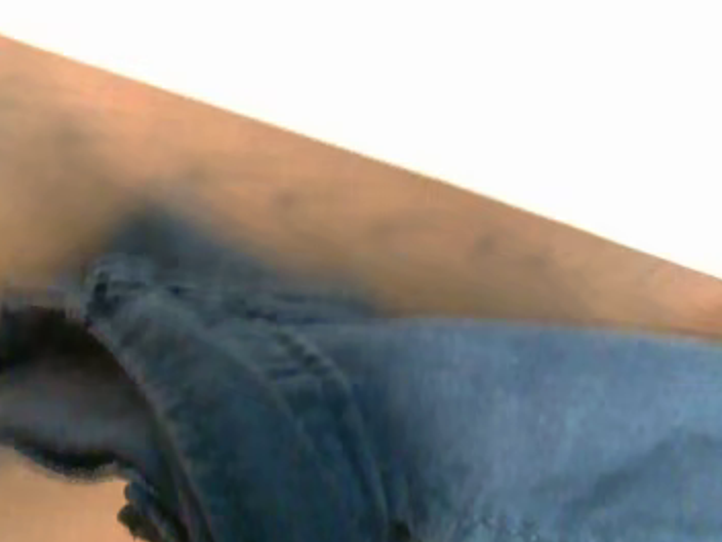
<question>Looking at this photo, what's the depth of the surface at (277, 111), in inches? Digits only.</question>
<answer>26.0</answer>
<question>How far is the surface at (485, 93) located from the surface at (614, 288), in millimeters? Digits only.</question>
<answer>376</answer>
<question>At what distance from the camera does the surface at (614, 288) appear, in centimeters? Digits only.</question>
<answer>91.1</answer>
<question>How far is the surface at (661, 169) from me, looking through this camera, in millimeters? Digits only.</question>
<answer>796</answer>
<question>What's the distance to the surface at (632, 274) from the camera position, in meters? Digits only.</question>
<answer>0.951</answer>
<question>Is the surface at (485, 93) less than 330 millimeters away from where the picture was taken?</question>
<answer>no</answer>
